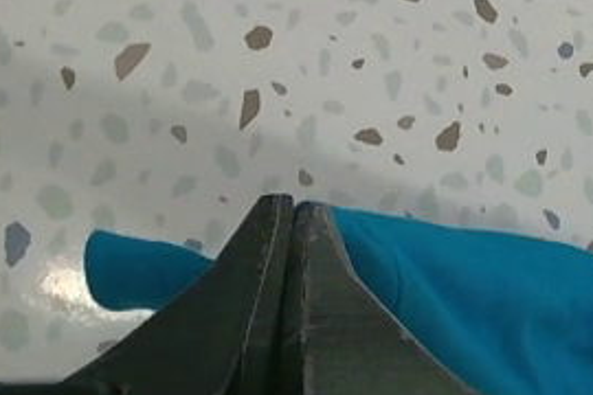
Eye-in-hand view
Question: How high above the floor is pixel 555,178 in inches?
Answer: 0 inches

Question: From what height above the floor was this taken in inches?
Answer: 18 inches

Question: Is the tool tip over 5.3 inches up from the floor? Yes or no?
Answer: yes

